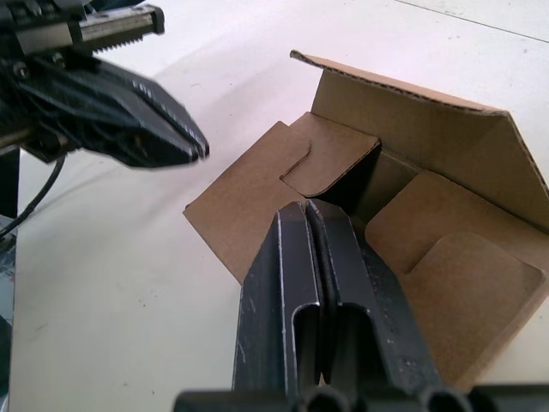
The nearer to the camera, of pixel (497,335) and pixel (244,202), is pixel (497,335).
The z-distance from the camera to pixel (48,87) is 121 millimetres.
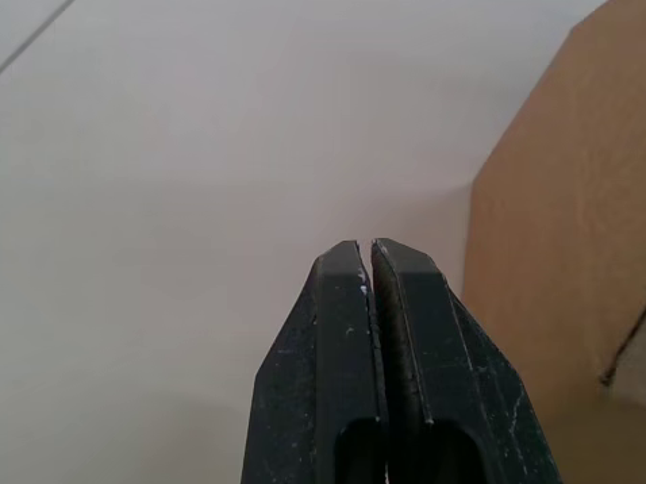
The z-distance from the camera to pixel (402,384) is 63 millimetres.
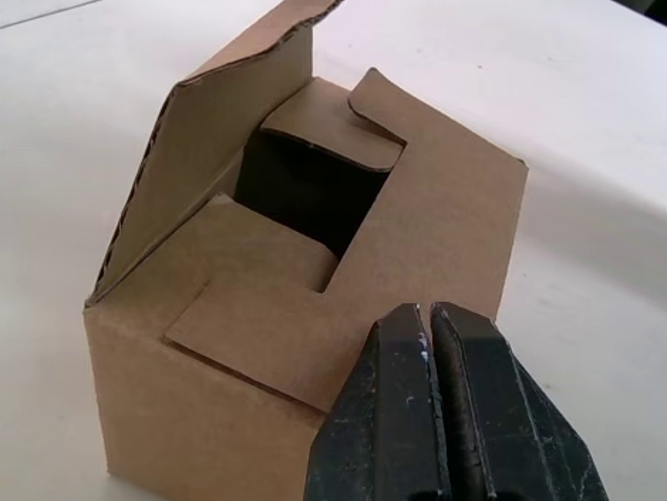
The z-distance from the camera to pixel (376,375) is 72 millimetres.
